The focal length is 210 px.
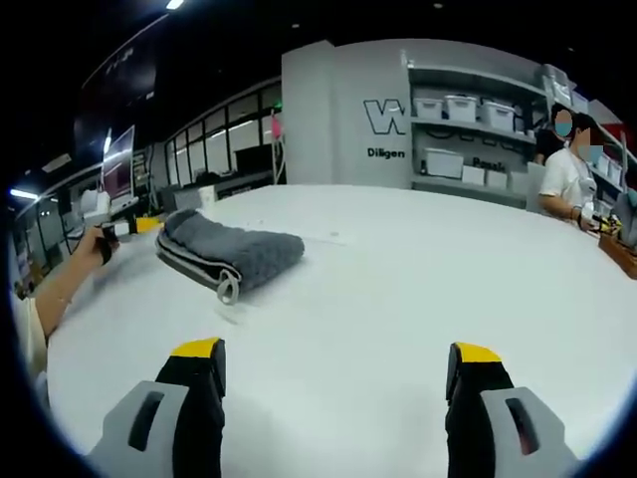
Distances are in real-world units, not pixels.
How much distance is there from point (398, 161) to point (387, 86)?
0.993 metres

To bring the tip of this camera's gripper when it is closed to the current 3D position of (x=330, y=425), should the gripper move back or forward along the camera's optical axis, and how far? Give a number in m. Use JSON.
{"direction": "back", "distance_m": 0.025}

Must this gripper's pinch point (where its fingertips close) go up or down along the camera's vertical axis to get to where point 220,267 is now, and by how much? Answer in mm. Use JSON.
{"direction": "up", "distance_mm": 33}

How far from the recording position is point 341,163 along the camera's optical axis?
2.560m

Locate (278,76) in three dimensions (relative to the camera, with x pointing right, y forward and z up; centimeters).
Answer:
(-88.9, 259.5, 292.8)

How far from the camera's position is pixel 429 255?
30.9 cm

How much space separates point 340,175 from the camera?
2.640 m

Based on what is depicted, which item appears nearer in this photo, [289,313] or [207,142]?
[289,313]

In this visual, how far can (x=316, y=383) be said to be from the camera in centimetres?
13.5

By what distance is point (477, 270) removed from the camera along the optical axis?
25.5 cm

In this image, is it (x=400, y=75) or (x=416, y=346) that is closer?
(x=416, y=346)

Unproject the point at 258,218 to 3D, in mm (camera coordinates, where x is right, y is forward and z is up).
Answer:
(-194, 539, 81)

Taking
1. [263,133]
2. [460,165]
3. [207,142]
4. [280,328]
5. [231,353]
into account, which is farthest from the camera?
[207,142]

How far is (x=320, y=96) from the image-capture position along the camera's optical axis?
2.122m

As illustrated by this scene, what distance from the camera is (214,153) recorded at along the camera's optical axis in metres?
4.049

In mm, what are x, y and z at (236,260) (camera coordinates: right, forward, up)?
(-109, 226, -13)

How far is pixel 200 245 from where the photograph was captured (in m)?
0.285

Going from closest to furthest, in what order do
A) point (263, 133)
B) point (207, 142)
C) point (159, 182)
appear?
point (263, 133) → point (207, 142) → point (159, 182)

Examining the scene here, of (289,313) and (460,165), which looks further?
(460,165)

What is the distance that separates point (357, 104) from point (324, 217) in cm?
239.6

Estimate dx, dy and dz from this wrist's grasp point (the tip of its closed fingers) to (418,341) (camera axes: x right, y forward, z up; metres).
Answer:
(0.067, 0.036, -0.027)

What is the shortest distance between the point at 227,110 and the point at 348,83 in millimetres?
2964

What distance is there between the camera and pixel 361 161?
96.82 inches

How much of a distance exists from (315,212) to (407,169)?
6.988ft

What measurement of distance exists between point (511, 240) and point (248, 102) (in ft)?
14.762

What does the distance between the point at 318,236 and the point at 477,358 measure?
0.346 m

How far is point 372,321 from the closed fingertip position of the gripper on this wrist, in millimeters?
74
